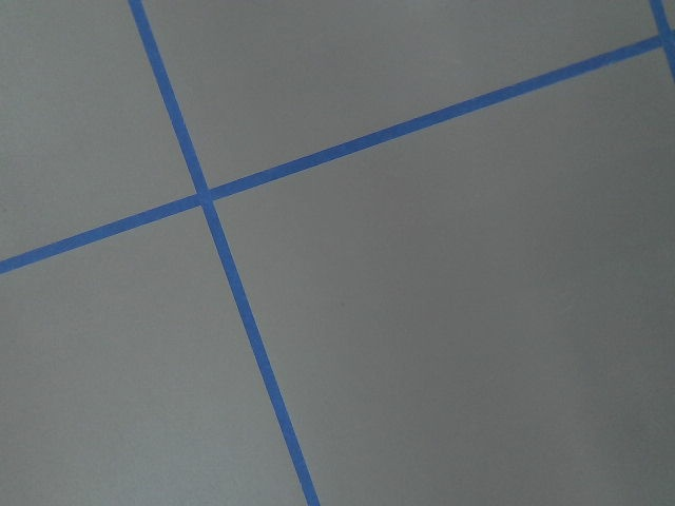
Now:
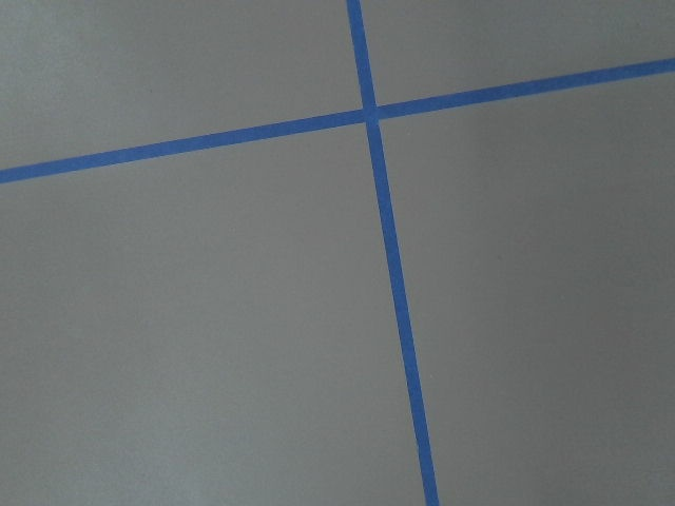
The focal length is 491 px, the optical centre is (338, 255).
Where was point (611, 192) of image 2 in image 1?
[431, 230]
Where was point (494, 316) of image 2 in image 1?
[347, 357]
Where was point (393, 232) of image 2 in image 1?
[244, 298]
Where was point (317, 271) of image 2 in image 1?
[183, 344]
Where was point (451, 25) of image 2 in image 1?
[262, 107]
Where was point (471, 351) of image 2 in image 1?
[333, 391]
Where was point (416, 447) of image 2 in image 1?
[299, 484]
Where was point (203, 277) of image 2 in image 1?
[81, 367]
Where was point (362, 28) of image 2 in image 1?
[183, 122]
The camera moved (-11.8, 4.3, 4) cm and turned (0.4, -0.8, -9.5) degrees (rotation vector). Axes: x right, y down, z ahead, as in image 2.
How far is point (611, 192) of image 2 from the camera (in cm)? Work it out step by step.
Same point in image 1: (431, 230)
Lens distortion: small
With the camera's turn undone = (431, 230) rotated by (-0.4, 0.8, 9.5) degrees = (441, 250)
Parallax in x = 441 - 611 = -170 px
Pixels from centre = 441 - 338 = 103 px
Depth = (focal length × move right - pixels from centre × move ahead) / parallax = (491 × (-11.8) - 103 × 4) / (-170) = (-5793.8 - 412) / (-170) = -6205.8 / (-170) = 36.5 cm
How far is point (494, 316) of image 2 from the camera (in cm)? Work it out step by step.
Same point in image 1: (347, 357)
Lens distortion: small
With the camera's turn undone = (347, 357) rotated by (-0.4, 0.8, 9.5) degrees = (337, 361)
Parallax in x = 337 - 494 = -157 px
Pixels from centre = 337 - 338 = -1 px
Depth = (focal length × move right - pixels from centre × move ahead) / parallax = (491 × (-11.8) - (-1) × 4) / (-157) = (-5793.8 - (-4)) / (-157) = -5789.8 / (-157) = 36.9 cm
